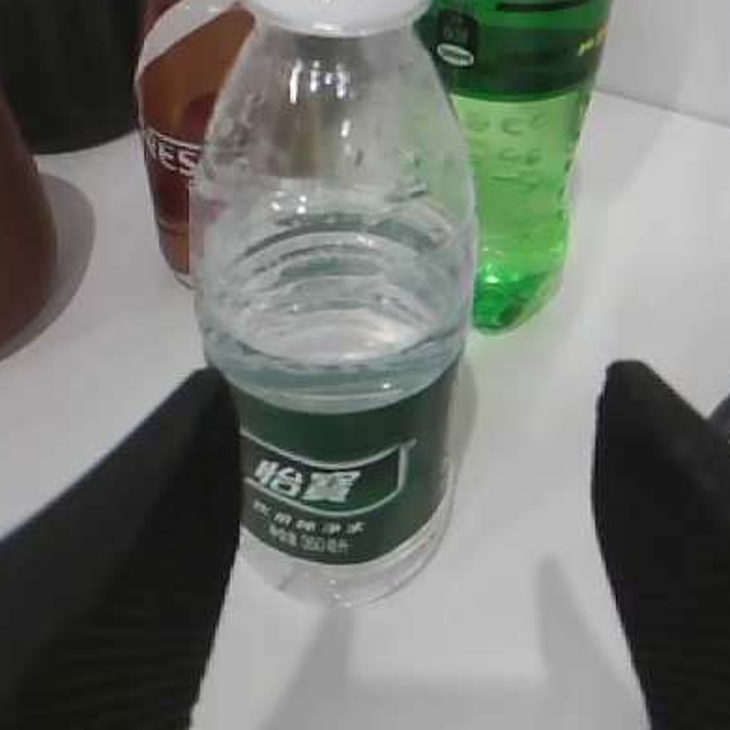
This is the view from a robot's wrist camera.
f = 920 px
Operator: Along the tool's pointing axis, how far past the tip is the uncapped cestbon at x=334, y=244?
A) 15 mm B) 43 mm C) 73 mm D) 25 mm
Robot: B) 43 mm
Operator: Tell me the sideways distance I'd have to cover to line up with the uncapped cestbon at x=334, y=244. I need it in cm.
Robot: 1.4 cm left
